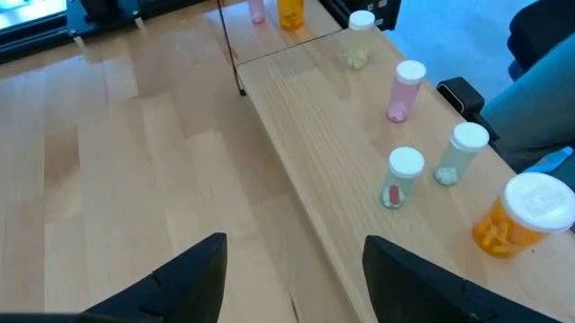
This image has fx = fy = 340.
The in-plane displacement between the gripper axis and the bottle located at 469,140 amounts to 15 centimeters to the right and 0 centimeters up.
Projected onto the approach axis, the distance from the fingertips to the bottle located at 469,140 comes to 17 centimeters.
The left/right gap between the gripper fingers and the white cap located at 539,200 measures 18 centimeters to the right.
The camera is separated from the white cap located at 539,200 by 23 centimeters.
